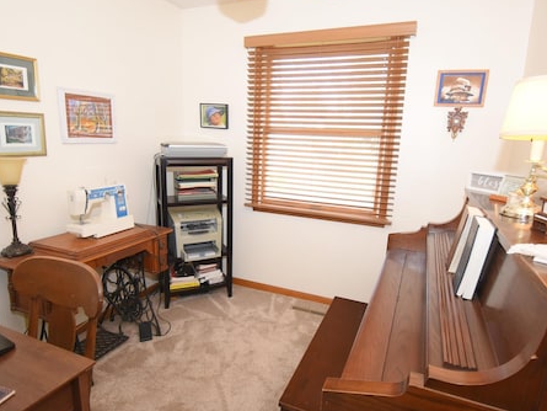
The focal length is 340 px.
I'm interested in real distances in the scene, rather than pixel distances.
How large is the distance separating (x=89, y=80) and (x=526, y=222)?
257 cm

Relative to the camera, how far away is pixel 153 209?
298 centimetres

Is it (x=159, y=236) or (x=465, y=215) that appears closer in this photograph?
(x=465, y=215)

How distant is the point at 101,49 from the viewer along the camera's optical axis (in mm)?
2361

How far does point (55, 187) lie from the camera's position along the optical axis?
7.09 feet

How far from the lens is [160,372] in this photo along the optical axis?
1989 mm

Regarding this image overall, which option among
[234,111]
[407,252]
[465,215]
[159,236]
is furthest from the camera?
[234,111]

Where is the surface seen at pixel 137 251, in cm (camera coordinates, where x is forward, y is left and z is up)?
(227, 92, -31)

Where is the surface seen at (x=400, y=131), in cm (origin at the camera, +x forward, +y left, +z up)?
(248, -92, 54)

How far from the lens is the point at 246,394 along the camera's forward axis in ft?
6.02

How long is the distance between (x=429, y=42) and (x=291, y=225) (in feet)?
5.50

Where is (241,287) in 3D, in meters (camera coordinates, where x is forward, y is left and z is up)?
(3.16, 0.30, -0.77)

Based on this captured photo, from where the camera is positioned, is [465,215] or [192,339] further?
[192,339]

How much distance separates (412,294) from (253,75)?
213 centimetres

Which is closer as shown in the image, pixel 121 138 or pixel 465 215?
pixel 465 215

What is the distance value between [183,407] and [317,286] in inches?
58.5

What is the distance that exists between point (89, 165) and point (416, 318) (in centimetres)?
224

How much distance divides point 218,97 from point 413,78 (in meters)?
1.59

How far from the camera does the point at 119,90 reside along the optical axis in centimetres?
252

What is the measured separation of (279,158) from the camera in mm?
2904

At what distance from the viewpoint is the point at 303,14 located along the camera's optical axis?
103 inches

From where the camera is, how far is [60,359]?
0.92 m

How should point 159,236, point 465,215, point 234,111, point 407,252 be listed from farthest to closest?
1. point 234,111
2. point 159,236
3. point 407,252
4. point 465,215
